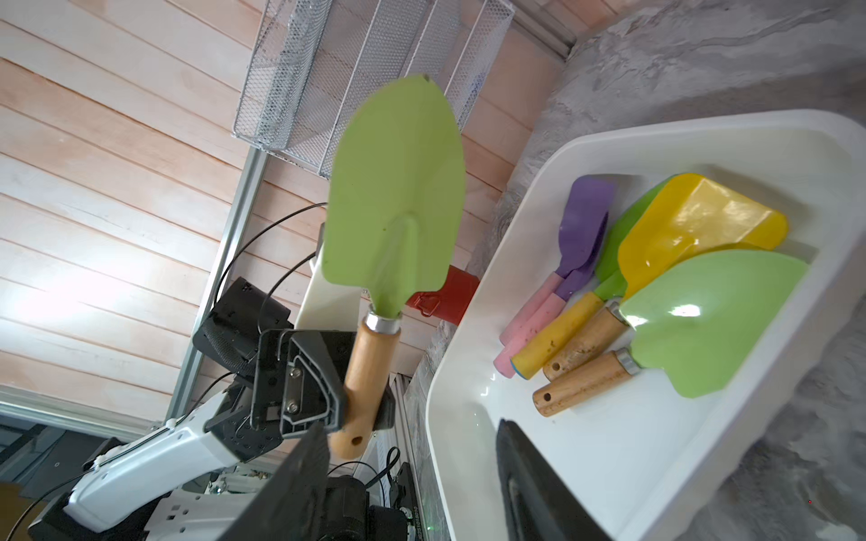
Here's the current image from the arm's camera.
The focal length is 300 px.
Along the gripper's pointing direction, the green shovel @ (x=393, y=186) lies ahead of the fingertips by 6.5 cm.
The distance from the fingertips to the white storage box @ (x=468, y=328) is 28.9 cm.
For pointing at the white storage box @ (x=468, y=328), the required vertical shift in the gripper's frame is down.
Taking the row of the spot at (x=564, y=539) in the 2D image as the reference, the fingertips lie above it.
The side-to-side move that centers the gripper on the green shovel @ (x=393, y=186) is 1.1 cm left.
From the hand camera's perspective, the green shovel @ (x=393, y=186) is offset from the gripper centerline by 5.9 cm up.
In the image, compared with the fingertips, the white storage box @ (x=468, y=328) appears higher.
